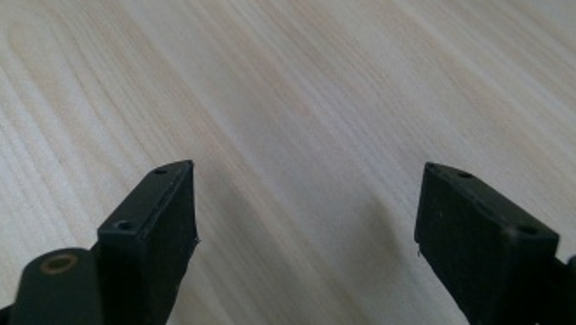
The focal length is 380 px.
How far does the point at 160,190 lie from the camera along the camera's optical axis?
7.6cm

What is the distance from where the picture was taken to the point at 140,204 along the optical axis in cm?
7.1

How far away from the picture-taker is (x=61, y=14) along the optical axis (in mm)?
130

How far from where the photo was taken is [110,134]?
120 millimetres

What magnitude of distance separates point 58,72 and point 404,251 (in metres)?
0.128

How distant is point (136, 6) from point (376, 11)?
8.8cm

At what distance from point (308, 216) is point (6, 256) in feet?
0.300

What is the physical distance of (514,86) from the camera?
0.454 ft

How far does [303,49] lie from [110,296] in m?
0.102

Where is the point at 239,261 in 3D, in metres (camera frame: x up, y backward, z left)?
(-0.030, -0.113, 0.015)

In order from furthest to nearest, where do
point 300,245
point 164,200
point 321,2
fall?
point 321,2 > point 300,245 > point 164,200

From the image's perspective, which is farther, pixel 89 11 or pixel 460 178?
pixel 89 11

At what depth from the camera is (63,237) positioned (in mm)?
111

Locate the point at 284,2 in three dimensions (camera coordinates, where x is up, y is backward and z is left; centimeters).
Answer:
(5.9, -13.9, 0.1)

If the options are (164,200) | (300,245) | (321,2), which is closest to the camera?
(164,200)

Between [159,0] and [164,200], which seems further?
[159,0]

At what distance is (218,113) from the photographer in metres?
0.125

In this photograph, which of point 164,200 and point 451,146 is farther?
point 451,146

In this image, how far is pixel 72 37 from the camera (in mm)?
128

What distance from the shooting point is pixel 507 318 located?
69mm

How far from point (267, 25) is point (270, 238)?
0.250ft

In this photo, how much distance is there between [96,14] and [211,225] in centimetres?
8.7

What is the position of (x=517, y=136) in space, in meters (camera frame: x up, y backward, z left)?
(0.009, -0.133, -0.079)
